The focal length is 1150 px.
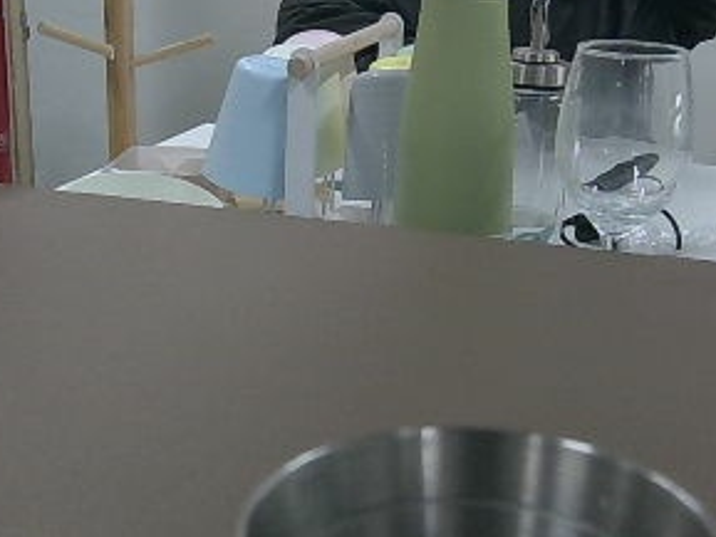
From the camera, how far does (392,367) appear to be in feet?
1.443

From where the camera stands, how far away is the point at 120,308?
1.613ft

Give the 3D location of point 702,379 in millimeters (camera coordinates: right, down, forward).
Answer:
(129, 42, 434)

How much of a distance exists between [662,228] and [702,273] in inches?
15.91

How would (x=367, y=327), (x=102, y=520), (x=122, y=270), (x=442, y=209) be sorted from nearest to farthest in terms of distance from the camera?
1. (x=102, y=520)
2. (x=367, y=327)
3. (x=122, y=270)
4. (x=442, y=209)

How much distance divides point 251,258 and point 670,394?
219 millimetres

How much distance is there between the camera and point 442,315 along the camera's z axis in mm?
492

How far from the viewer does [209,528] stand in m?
0.330

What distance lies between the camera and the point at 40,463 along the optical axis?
14.27 inches

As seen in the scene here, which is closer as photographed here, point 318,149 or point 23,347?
point 23,347

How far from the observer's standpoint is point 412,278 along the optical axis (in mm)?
536

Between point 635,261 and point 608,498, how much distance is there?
14.43 inches

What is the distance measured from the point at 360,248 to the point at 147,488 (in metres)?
0.245

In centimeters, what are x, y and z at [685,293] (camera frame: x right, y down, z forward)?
(14.9, 1.1, 52.5)

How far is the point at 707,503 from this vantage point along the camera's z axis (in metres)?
0.349

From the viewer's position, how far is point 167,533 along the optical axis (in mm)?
326

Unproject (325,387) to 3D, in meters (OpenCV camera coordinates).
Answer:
(-0.012, 0.043, 0.422)

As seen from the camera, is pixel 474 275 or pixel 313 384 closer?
pixel 313 384

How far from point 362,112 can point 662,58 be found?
201 mm

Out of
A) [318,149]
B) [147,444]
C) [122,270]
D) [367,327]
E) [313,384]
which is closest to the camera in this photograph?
[147,444]

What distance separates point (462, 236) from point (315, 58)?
0.197 meters

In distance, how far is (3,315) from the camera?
47.8 cm

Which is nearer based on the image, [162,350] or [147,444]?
[147,444]
